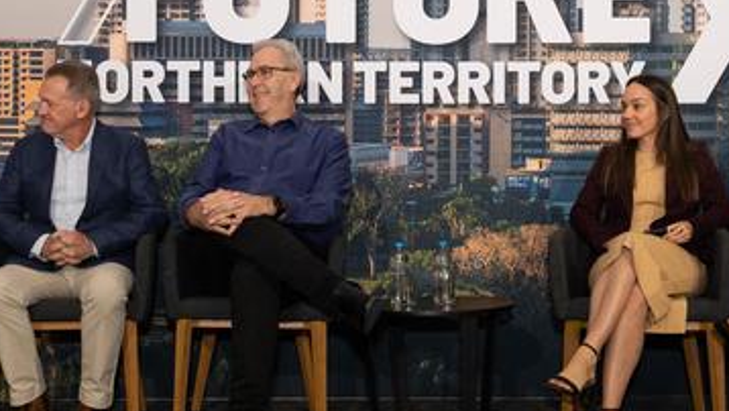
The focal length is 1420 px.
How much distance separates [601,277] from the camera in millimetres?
4584

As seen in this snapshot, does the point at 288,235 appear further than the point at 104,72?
No

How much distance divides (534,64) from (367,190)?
2.61ft

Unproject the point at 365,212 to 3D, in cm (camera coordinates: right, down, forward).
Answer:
(0, 3, 538)

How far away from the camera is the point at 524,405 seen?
207 inches

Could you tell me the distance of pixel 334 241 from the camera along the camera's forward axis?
471 cm

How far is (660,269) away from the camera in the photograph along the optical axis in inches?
177

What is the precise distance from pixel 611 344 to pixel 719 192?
2.23ft

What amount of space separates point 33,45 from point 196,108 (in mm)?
667

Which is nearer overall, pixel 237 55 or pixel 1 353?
pixel 1 353

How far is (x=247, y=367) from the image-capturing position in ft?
13.9

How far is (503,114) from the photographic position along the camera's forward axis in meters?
5.41

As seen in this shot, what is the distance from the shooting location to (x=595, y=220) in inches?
190

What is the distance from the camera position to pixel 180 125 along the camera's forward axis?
5.32 meters

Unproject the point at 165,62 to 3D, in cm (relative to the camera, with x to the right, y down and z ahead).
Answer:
(-75, -54, 531)

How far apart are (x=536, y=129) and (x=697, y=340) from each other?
0.98m

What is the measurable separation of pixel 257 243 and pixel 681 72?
197cm

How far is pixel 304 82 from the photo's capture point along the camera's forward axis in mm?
5297

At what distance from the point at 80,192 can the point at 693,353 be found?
219 centimetres

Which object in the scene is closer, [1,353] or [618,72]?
[1,353]

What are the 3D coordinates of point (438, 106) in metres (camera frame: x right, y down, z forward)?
(0.28, -0.37, 5.38)
